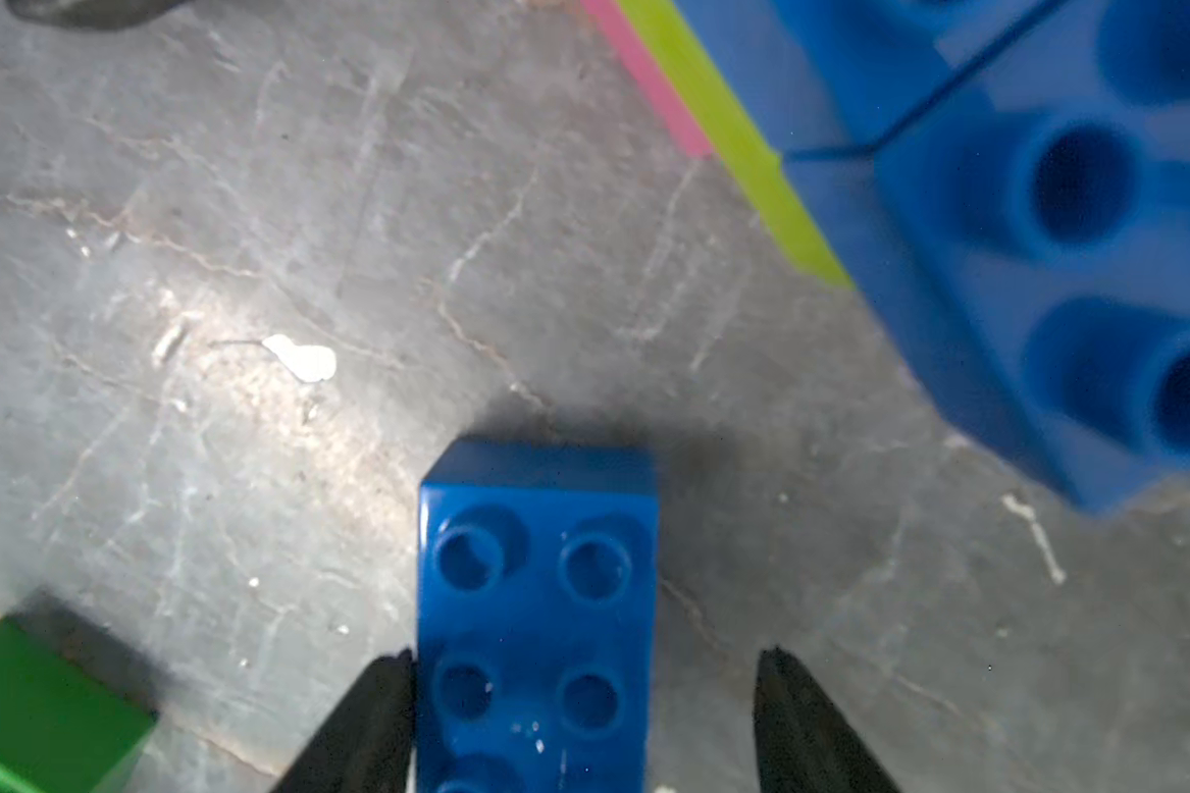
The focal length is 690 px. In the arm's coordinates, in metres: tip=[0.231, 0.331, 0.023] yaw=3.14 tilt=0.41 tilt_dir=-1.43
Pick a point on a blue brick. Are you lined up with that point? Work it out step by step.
Blue brick: at (535, 567)
Going straight down, the gripper lands at: (591, 690)
Error right in the picture ≈ -0.007 m
Error up in the picture ≈ 0.020 m
Picture right, in the arm's axes = (cos(yaw), sin(yaw)) = (cos(3.14), sin(3.14)) = (-1.000, 0.002)
Picture up, in the arm's axes = (-sin(yaw), cos(yaw)) = (-0.002, -1.000)
Move = error right * picture right + error up * picture up = -0.007 * (-1.000, 0.002) + 0.020 * (-0.002, -1.000) = (0.007, -0.020) m
New position = tip + move = (0.231, 0.331) + (0.007, -0.020) = (0.238, 0.311) m
Distance to move = sqrt(0.007^2 + (-0.020)^2) = 0.021 m
Lined up (within 0.02 m)? 0.021 >= 0.02, so no
